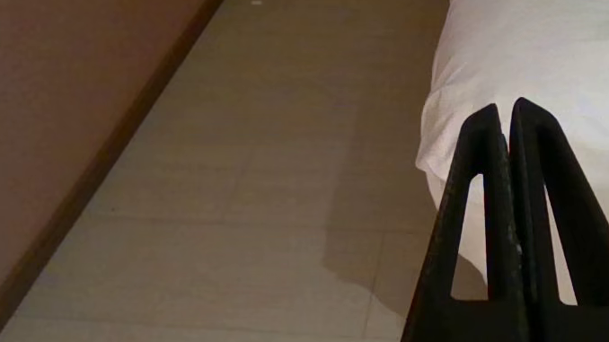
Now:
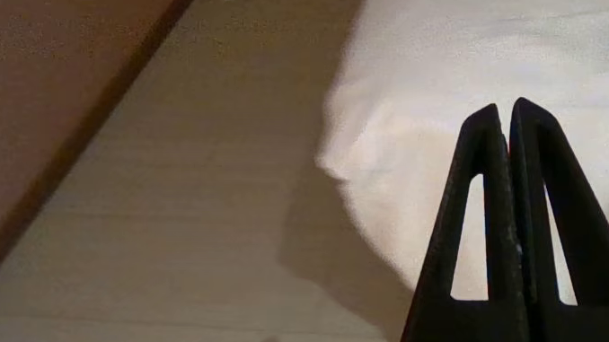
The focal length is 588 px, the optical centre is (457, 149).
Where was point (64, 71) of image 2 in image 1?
[103, 73]
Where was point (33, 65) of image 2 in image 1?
[75, 67]
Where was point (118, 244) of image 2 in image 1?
[160, 247]
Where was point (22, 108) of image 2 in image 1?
[65, 110]
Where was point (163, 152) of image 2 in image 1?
[201, 155]
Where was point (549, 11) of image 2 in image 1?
out of view
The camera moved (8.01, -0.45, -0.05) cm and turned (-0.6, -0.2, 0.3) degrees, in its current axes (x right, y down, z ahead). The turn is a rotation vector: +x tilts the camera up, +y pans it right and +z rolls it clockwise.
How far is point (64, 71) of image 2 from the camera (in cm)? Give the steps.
In image 1: (103, 73)
Lens distortion: small
Corrected for the turn = (103, 73) rotated by (0.6, 0.2, -0.3) degrees = (105, 69)
Disparity in x = 105 - 64 = 41 px
Pixels from centre = 105 - 457 = -352 px
Depth = (focal length * move right - pixels from centre * move ahead) / disparity = (588 * 8.01 - (-352) * (-0.05)) / 41 = (4709.88 - 17.6) / 41 = 4692.28 / 41 = 114.4 cm
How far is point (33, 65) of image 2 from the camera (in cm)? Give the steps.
In image 1: (75, 67)
Lens distortion: small
Corrected for the turn = (75, 67) rotated by (0.6, 0.2, -0.3) degrees = (77, 63)
Disparity in x = 77 - 33 = 44 px
Pixels from centre = 77 - 457 = -380 px
Depth = (focal length * move right - pixels from centre * move ahead) / disparity = (588 * 8.01 - (-380) * (-0.05)) / 44 = (4709.88 - 19) / 44 = 4690.88 / 44 = 106.6 cm
